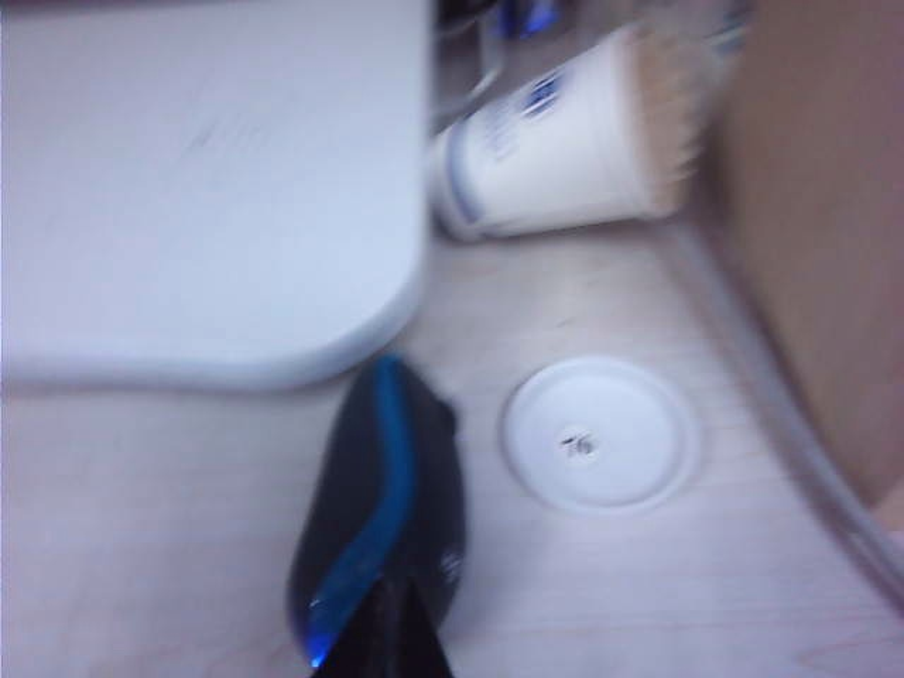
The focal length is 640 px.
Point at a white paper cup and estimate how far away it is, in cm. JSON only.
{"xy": [565, 141], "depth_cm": 24.9}
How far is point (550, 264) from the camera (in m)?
0.30
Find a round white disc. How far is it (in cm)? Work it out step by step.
Location: (601, 434)
Edge pixels: (499, 435), (699, 435)
Size in the image = 699 − 499 = 200 px
True size ≈ 7.4 cm
Depth = focal length × true size / size in the image = 640 × 7.4 / 200 = 23.7 cm
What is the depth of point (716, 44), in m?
0.35
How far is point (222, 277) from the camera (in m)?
0.24
